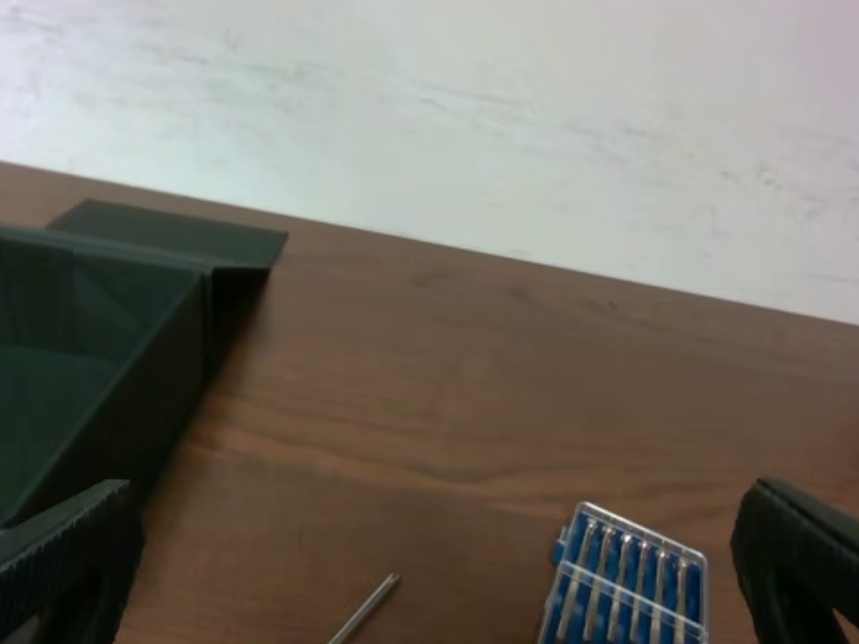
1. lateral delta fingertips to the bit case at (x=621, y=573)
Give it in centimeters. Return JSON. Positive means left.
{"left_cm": -10.6}
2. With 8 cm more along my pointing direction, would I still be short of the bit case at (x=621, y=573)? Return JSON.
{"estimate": true}
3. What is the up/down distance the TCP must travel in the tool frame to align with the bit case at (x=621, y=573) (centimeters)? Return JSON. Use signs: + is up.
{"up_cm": -16.9}
